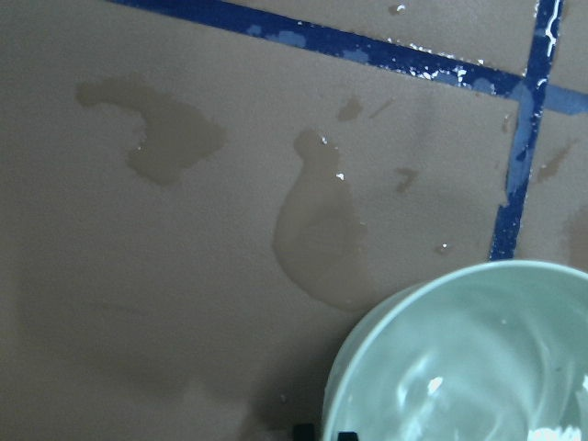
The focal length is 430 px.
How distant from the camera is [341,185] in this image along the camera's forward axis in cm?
15.9

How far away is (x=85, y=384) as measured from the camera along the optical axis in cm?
15.3

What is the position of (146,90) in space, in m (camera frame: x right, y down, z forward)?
(-0.052, -0.047, 0.151)

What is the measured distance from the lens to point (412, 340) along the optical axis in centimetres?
16.2

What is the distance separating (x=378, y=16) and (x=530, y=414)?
166mm

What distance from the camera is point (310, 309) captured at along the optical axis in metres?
0.159

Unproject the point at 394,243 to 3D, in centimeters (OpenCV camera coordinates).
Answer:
(3.8, 0.8, 16.2)

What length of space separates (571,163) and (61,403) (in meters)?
0.212

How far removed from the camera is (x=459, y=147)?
163mm

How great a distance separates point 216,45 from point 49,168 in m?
0.073

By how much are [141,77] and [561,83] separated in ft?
0.521

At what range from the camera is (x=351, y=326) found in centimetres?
16.1

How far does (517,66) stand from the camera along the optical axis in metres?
0.164

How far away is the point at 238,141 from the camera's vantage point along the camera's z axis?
155 mm

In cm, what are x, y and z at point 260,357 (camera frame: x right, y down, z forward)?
(-1.3, 5.0, 15.8)

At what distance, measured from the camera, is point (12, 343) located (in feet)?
0.492

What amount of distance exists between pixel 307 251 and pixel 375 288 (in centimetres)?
3.0

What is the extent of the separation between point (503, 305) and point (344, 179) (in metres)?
0.076
